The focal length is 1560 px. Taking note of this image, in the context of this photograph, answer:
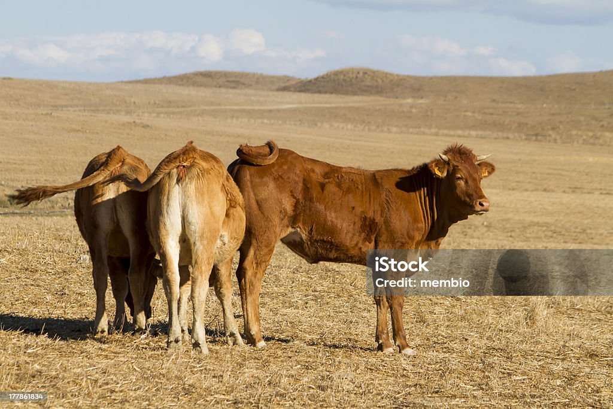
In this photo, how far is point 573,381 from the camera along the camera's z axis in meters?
13.9

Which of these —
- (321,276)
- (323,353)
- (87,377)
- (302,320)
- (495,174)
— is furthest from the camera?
(495,174)

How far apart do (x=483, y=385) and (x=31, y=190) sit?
4.52 m

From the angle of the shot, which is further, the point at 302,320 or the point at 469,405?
the point at 302,320

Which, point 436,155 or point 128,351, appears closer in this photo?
point 128,351

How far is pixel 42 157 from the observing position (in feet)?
196

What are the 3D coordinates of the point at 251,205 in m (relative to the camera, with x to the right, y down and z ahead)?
(-0.56, 0.01, 15.64)

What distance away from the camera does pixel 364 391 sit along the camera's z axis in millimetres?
12273

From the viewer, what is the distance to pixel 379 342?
16.1m

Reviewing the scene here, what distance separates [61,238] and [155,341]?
36.0 feet

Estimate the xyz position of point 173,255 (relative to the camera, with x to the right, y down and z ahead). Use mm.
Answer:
(-1108, 428, 12953)

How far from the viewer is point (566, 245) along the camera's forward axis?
1544 inches

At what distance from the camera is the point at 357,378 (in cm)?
1297

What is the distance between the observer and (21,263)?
20453mm

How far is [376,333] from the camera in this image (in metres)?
16.0

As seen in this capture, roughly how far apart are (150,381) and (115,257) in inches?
138

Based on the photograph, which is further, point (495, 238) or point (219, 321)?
point (495, 238)

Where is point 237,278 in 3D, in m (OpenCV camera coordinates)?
(-0.70, 0.75, 15.87)

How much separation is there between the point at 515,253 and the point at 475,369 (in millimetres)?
11359

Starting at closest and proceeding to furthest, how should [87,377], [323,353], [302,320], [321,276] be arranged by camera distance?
1. [87,377]
2. [323,353]
3. [302,320]
4. [321,276]

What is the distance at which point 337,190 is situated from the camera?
16641mm

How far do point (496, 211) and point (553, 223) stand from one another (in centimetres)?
475

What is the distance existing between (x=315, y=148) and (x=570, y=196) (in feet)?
72.4
